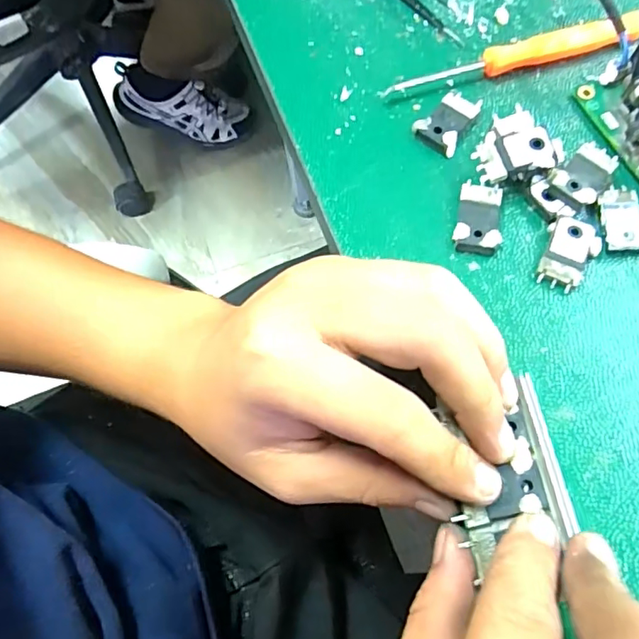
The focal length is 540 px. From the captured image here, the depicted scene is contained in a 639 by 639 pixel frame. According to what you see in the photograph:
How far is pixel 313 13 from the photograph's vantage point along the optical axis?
26.7cm

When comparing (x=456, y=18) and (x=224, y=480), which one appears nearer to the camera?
(x=456, y=18)

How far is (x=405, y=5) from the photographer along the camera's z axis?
266mm

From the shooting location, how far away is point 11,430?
376mm

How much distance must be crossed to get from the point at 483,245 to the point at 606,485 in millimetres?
98

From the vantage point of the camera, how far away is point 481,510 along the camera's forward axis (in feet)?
0.52

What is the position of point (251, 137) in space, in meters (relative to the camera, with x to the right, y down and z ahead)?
(-0.142, -0.386, 1.198)

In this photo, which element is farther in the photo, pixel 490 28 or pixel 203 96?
pixel 203 96

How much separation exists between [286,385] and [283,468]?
4.2cm

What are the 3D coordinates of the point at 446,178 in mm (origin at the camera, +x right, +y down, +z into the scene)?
(53, -58, 225)

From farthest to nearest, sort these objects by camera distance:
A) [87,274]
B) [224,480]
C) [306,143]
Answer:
[224,480], [87,274], [306,143]

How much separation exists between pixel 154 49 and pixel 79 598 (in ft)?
3.16

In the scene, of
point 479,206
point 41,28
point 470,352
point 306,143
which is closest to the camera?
point 470,352

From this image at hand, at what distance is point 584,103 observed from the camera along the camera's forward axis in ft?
0.78

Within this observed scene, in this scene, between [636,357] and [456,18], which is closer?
[636,357]

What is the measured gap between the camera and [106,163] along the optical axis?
123.9 cm

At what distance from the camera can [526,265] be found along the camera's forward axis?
0.683 feet

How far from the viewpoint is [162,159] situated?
3.879 feet

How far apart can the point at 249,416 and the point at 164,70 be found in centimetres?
102.9

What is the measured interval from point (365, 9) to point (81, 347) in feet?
0.67

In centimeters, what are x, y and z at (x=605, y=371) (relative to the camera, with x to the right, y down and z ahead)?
(10.6, 1.9, 19.0)

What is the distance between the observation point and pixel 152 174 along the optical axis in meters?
1.19

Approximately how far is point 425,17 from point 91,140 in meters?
1.16
